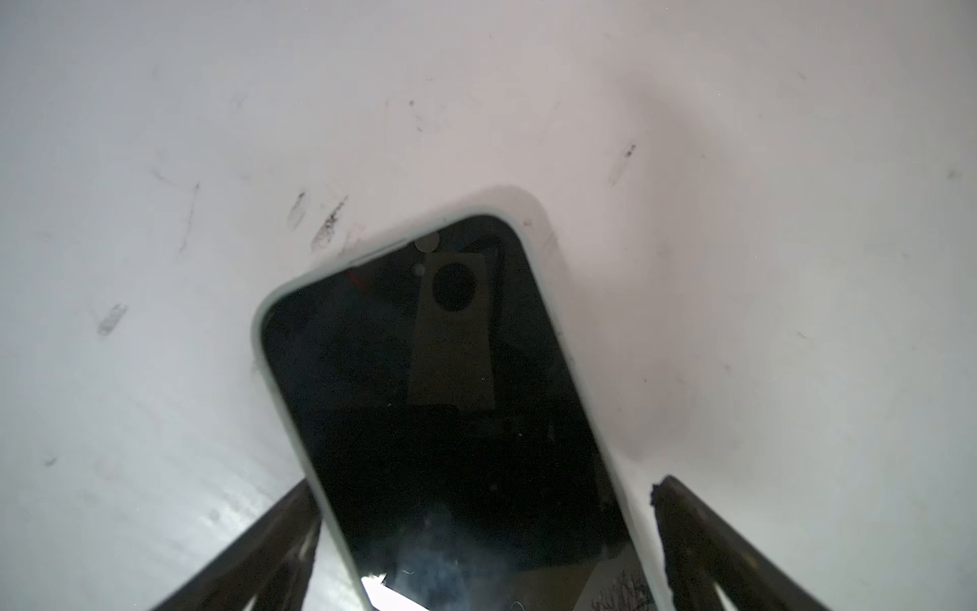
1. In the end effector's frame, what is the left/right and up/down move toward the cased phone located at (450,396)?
0.010 m to the left, 0.024 m up.
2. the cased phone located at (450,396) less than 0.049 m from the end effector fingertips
Yes.
